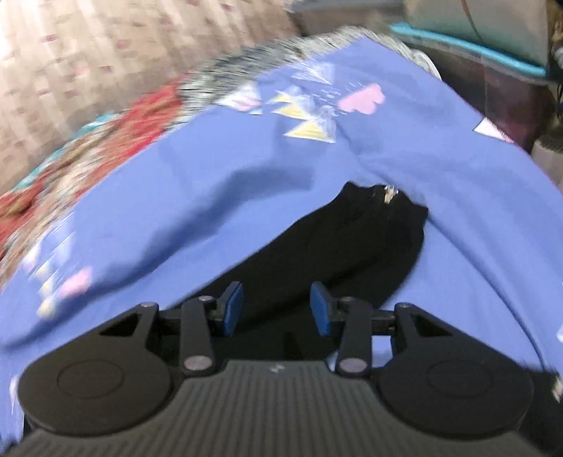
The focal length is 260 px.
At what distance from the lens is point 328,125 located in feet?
1.065

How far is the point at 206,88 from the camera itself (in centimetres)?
48.3

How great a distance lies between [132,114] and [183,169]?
1.251 ft

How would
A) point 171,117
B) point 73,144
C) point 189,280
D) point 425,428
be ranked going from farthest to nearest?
point 73,144
point 171,117
point 189,280
point 425,428

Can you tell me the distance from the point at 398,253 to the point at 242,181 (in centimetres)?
19.8

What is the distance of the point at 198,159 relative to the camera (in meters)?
0.335

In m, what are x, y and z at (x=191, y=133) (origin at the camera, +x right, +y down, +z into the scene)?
(-0.131, -0.142, 0.354)

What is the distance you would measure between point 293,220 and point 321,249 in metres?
0.055

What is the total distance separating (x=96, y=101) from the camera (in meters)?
0.757

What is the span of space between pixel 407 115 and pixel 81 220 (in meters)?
0.510

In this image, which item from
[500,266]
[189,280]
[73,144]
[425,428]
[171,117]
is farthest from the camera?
[73,144]

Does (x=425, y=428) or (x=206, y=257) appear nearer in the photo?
(x=425, y=428)

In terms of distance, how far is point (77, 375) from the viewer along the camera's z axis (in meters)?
0.041

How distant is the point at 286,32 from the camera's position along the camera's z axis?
0.838 metres

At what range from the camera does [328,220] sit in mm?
285

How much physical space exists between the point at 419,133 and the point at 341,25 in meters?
0.572

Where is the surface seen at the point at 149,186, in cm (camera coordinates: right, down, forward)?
(-18.3, -6.0, 33.3)

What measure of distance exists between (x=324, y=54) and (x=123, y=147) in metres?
0.428

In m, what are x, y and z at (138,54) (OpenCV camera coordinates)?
(-0.535, -0.657, 0.716)

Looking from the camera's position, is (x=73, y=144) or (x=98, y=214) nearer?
(x=98, y=214)

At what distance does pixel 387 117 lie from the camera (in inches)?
12.16

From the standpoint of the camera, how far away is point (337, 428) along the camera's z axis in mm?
37

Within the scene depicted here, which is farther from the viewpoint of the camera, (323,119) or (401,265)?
(323,119)
